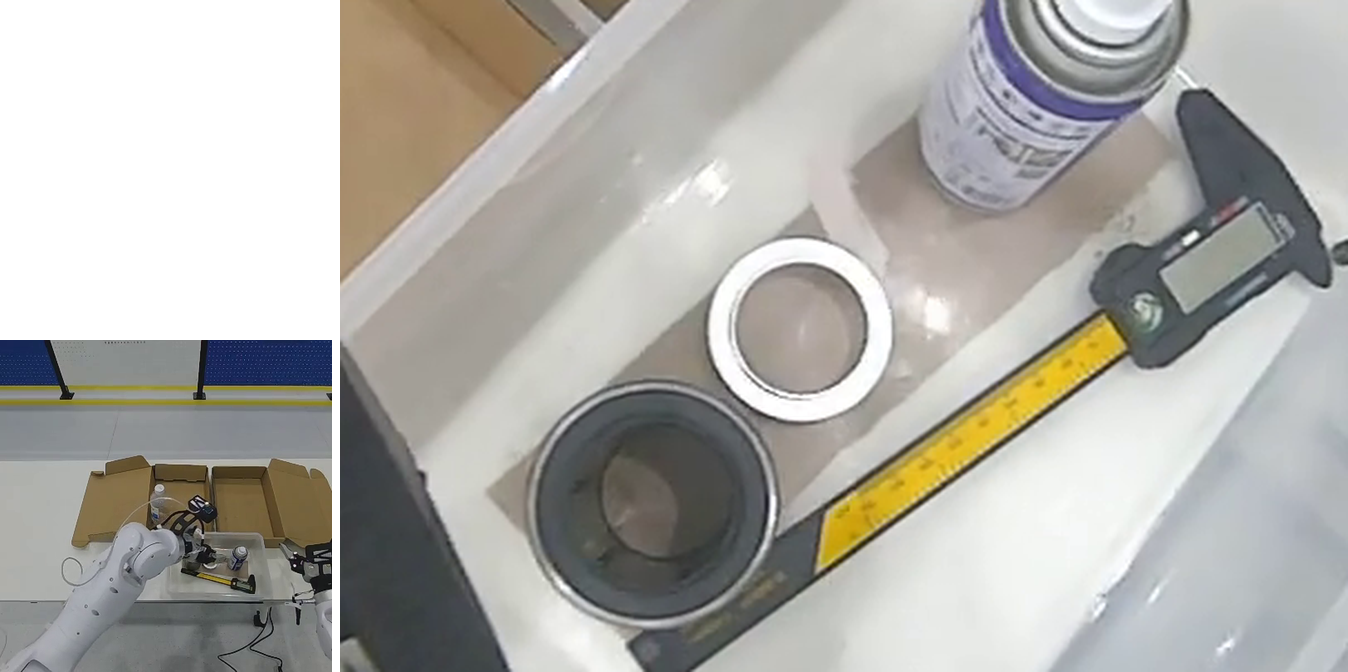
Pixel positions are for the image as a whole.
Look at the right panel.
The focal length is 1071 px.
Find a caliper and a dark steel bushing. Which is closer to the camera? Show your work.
Caliper: pixel (968, 444), depth ~ 29.7 cm
Dark steel bushing: pixel (650, 503), depth ~ 24.3 cm
Compare the depths: 24.3 < 29.7
Closer to the camera: dark steel bushing
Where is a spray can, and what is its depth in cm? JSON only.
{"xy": [1050, 68], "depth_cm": 21.9}
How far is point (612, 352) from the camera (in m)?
0.290
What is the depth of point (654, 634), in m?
0.280
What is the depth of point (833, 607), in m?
0.295
